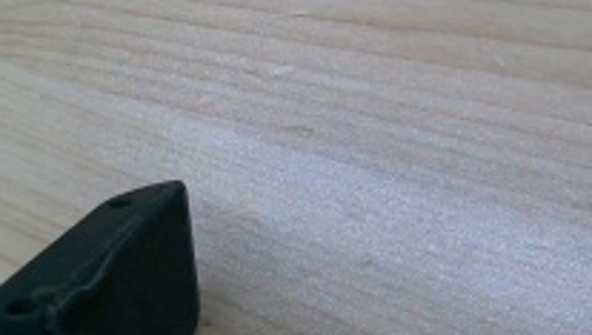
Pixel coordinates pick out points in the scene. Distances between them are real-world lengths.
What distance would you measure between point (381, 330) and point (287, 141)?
0.039m

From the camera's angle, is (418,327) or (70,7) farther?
(70,7)

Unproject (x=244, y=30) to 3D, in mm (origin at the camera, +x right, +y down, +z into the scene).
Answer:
(-10, -28, 132)

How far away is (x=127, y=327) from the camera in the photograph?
6.9cm

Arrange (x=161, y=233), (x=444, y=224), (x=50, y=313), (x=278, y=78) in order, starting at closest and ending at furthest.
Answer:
(x=50, y=313), (x=161, y=233), (x=444, y=224), (x=278, y=78)

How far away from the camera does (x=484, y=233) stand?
0.102m

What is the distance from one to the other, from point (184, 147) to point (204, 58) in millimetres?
21

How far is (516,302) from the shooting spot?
0.096 meters

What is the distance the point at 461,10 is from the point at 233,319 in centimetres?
7.6

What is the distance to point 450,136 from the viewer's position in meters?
0.113

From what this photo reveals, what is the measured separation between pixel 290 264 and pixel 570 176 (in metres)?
0.052

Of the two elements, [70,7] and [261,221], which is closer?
[261,221]

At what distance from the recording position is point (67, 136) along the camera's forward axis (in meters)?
0.124

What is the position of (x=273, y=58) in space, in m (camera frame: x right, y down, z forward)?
(-0.004, -0.021, 0.127)

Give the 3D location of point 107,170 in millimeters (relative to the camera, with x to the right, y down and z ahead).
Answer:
(-33, 1, 119)

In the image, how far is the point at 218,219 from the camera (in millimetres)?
111

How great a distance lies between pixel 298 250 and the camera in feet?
0.348

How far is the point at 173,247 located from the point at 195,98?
0.048 meters

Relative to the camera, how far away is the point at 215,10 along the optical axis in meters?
0.135

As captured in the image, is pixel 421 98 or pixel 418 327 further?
pixel 421 98

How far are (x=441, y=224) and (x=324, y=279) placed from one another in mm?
22

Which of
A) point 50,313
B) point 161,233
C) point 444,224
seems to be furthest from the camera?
point 444,224

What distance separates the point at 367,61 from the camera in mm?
124
